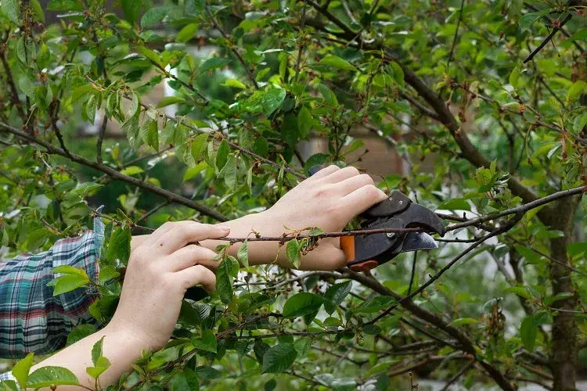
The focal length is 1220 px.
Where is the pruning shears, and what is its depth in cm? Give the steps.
Position in the image: (390, 241)
Edges: (343, 249), (437, 216)
Span in pixels = √((437 − 343)² + (249 − 216)²) = 100 px
Real span ≈ 10.8 cm
Depth = focal length × real span ÷ span in pixels = 1220 × 10.8 ÷ 100 = 131.8 cm
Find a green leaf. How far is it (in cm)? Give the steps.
Position in the image: (52, 378)
Edges: (28, 378), (75, 376)
Span in pixels = √((75 − 28)² + (378 − 376)²) = 47 px
Real span ≈ 4.7 cm
Depth = focal length × real span ÷ span in pixels = 1220 × 4.7 ÷ 47 = 122.0 cm
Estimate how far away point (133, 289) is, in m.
1.293
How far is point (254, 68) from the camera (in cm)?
175.5
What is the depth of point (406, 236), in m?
1.322
